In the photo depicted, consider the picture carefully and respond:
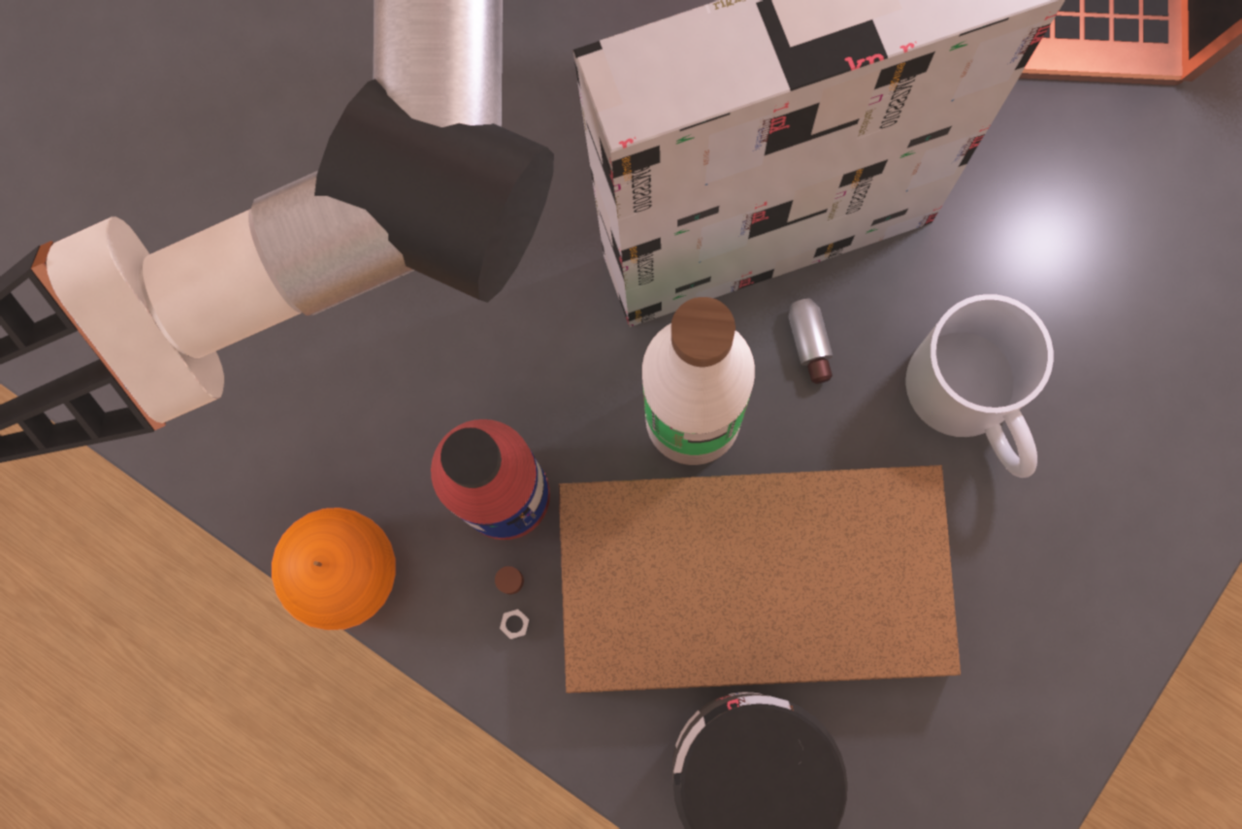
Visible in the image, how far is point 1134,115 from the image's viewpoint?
0.885 meters

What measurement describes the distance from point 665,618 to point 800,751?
14.5 cm

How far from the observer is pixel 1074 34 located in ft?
2.898

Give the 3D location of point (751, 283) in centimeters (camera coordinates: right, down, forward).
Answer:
(8.4, -8.4, 86.9)

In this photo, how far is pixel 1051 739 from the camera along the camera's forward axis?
0.815m

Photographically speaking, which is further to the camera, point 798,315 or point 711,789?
point 798,315

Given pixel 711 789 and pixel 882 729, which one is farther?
pixel 882 729

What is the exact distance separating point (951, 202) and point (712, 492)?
252 millimetres

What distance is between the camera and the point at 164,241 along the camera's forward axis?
2.923 ft

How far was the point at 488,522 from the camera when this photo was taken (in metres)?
0.749

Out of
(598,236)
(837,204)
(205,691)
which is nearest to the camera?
(837,204)

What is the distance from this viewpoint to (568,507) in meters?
0.816

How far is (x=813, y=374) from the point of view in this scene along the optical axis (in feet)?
2.774

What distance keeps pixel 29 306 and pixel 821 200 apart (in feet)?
1.701

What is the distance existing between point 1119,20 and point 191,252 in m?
0.631

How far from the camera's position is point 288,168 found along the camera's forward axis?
2.945 feet

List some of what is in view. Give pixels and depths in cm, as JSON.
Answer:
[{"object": "bottle", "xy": [490, 480], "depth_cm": 70.2}, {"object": "nut", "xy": [507, 617], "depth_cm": 83.0}]

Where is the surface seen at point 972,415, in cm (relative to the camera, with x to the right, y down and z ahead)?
(20.4, 0.1, 78.6)
